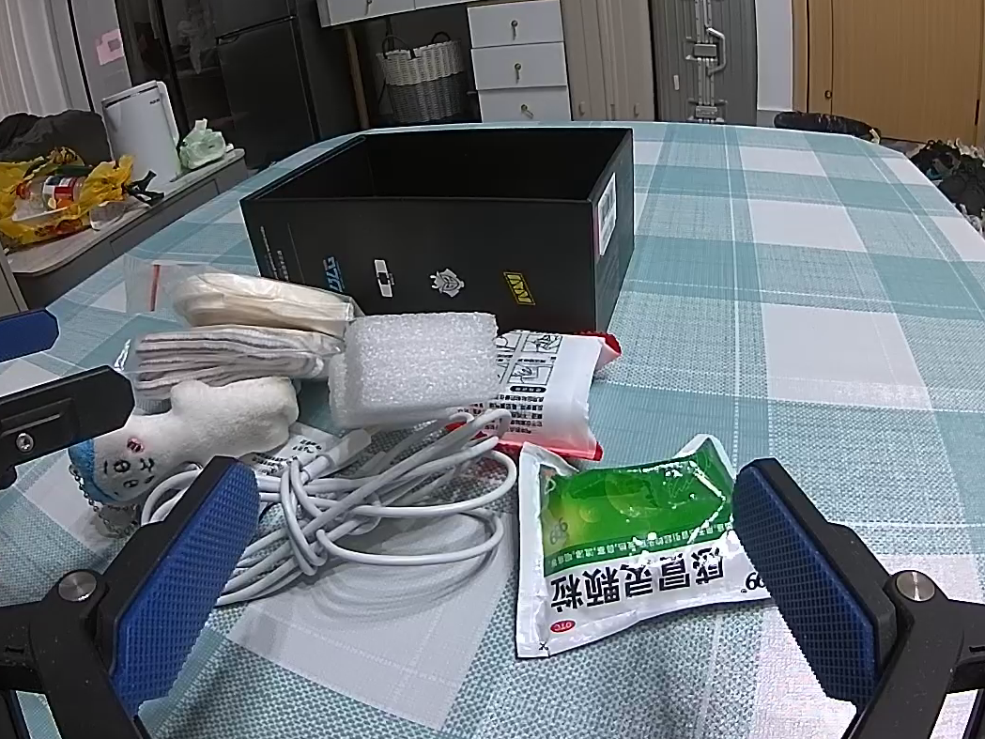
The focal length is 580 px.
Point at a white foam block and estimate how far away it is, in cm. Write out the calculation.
Pixel: (417, 354)
Edge pixels: (409, 313), (415, 422)
Span in the image = sqrt((415 - 409)**2 + (422 - 313)**2) = 109 px
True span ~ 2.8 cm
Distance from the camera = focal length * true span / span in the image = 580 * 2.8 / 109 = 14.9 cm
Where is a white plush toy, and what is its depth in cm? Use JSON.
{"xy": [207, 415], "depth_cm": 18.1}
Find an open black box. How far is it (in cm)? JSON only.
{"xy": [458, 226], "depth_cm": 23.2}
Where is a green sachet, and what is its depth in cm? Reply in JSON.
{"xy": [633, 537], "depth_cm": 15.0}
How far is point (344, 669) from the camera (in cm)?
13.3
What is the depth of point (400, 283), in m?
0.258
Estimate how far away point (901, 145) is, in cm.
189.7
